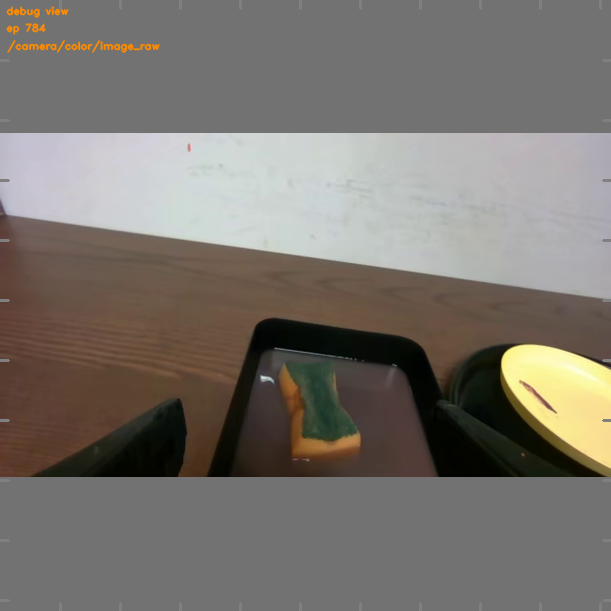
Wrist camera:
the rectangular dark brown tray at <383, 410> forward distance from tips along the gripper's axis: 161 mm
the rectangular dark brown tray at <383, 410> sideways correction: right 76 mm
